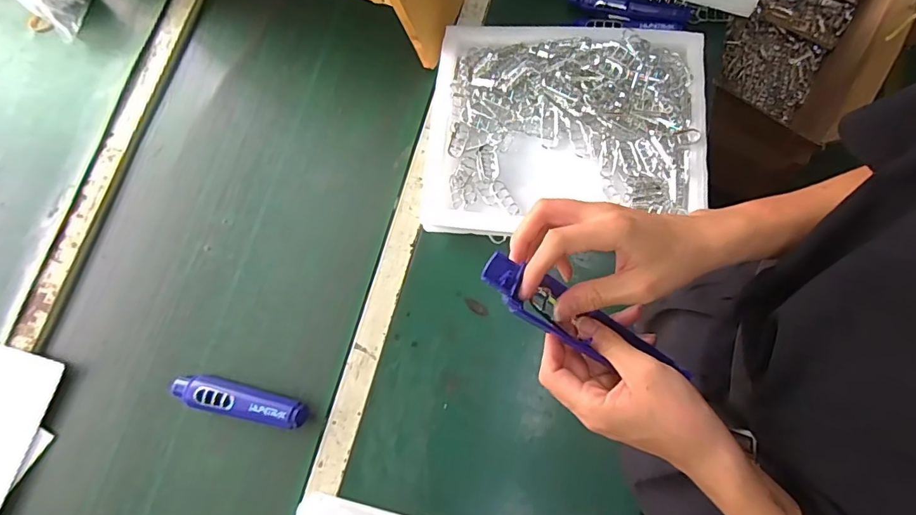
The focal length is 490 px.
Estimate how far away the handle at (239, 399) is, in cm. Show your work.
Edge pixels: (170, 385), (306, 420)
Real size ≈ 17.3 cm
Size in pixels = √((306 − 170)² + (420 − 385)²) = 140 px
Distance from the camera = focal length × real size ÷ size in pixels = 490 × 17.3 ÷ 140 = 60.5 cm
